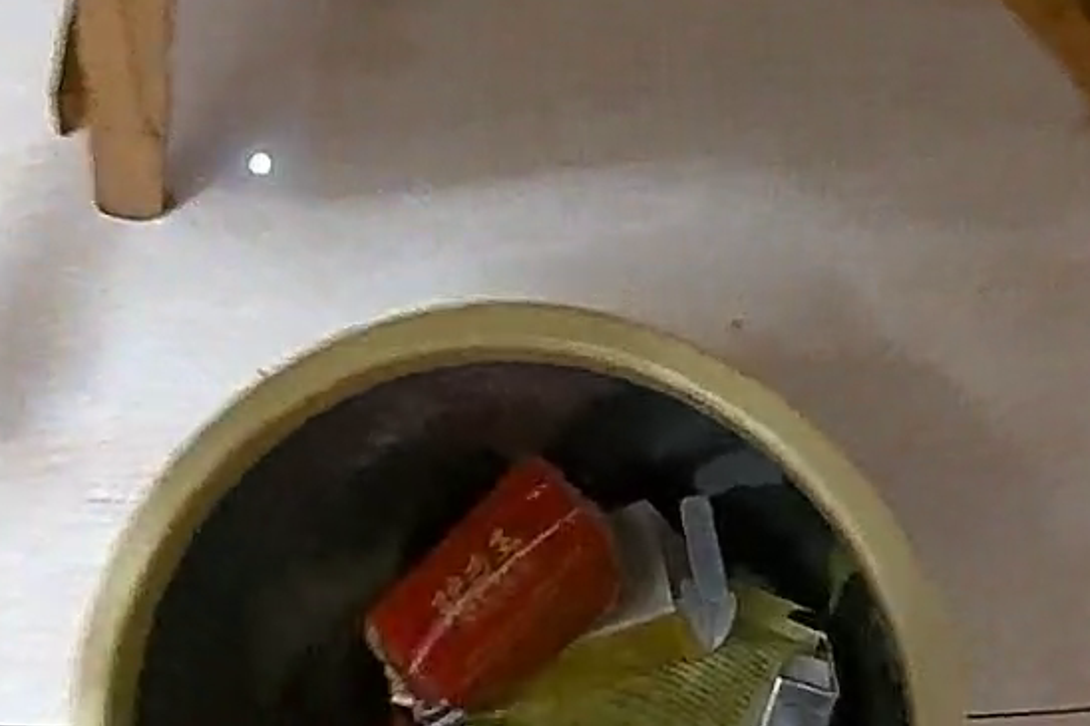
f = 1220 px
Tell me how wide the red carton at (x=520, y=573) is. Answer: 6 cm
Please report the distance between the lens and the red carton at (x=520, y=573). Answer: 43 cm
how long the red carton at (x=520, y=573) is? Answer: 9 cm
